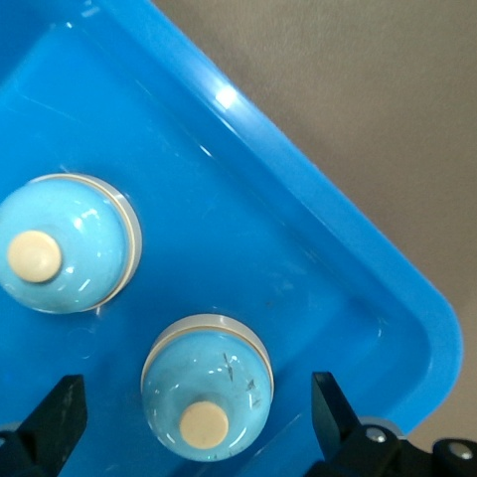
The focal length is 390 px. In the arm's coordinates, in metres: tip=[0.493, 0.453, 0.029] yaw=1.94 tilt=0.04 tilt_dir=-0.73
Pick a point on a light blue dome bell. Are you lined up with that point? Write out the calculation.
Light blue dome bell: pixel (66, 236)
Spot straight below the gripper: (198, 380)
Error right in the picture ≈ -0.050 m
Error up in the picture ≈ 0.063 m
Picture right, in the arm's axes = (cos(yaw), sin(yaw)) = (cos(1.94), sin(1.94)) = (-0.361, 0.933)
Picture up, in the arm's axes = (-sin(yaw), cos(yaw)) = (-0.933, -0.361)
Move = error right · picture right + error up · picture up = -0.050 · (-0.361, 0.933) + 0.063 · (-0.933, -0.361) = (-0.041, -0.069) m
New position = tip + move = (0.493, 0.453) + (-0.041, -0.069) = (0.452, 0.384) m
Distance to move = √((-0.041)² + (-0.069)²) = 0.080 m
Lined up (within 0.02 m)? 0.080 ≥ 0.02, so no
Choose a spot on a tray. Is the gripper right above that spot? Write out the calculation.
Tray: pixel (24, 89)
Spot straight below the gripper: (198, 380)
Error right in the picture ≈ -0.083 m
Error up in the picture ≈ 0.127 m
Picture right, in the arm's axes = (cos(yaw), sin(yaw)) = (cos(1.94), sin(1.94)) = (-0.361, 0.933)
Picture up, in the arm's axes = (-sin(yaw), cos(yaw)) = (-0.933, -0.361)
Move = error right · picture right + error up · picture up = -0.083 · (-0.361, 0.933) + 0.127 · (-0.933, -0.361) = (-0.089, -0.123) m
New position = tip + move = (0.493, 0.453) + (-0.089, -0.123) = (0.404, 0.330) m
Distance to move = √((-0.089)² + (-0.123)²) = 0.152 m
Lined up (within 0.02 m)? 0.152 ≥ 0.02, so no
